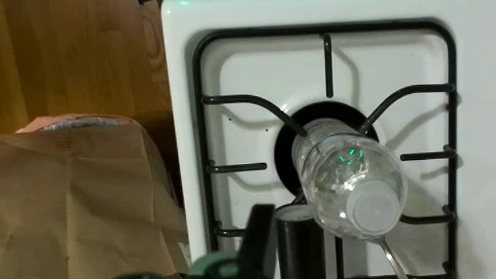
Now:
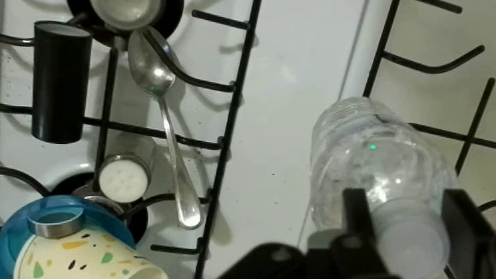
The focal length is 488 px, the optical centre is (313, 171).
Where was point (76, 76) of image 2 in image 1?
[315, 250]
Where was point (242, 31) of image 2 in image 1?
[447, 158]
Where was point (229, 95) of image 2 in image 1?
[446, 222]
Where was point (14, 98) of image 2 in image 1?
hidden
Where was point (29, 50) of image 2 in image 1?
hidden
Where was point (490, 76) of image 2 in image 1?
out of view
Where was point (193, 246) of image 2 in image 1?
out of view
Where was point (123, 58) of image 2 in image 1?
hidden
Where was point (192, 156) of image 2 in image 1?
out of view
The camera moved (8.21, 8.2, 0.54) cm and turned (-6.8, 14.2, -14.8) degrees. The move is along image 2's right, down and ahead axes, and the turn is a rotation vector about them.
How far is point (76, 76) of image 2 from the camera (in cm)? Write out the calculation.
Match in image 1: (315, 250)
Lens distortion: small
With the camera's turn undone = (315, 250) rotated by (6.8, -14.2, 14.8) degrees = (180, 175)
Parallax in x = 180 − 76 = 104 px
Pixels from centre = 180 − 313 = -133 px
Depth = (focal length × move right − pixels from centre × move ahead) / parallax = (488 × 8.21 − (-133) × 0.54) / 104 = (4006.48 − (-71.82)) / 104 = 4078.3 / 104 = 39.2 cm
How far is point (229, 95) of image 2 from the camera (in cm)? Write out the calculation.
Match in image 1: (446, 222)
Lens distortion: small
With the camera's turn undone = (446, 222) rotated by (6.8, -14.2, 14.8) degrees = (313, 179)
Parallax in x = 313 − 229 = 84 px
Pixels from centre = 313 − 313 = 0 px
Depth = (focal length × move right − pixels from centre × move ahead) / parallax = (488 × 8.21 − 0 × 0.54) / 84 = (4006.48 − 0) / 84 = 4006.48 / 84 = 47.7 cm
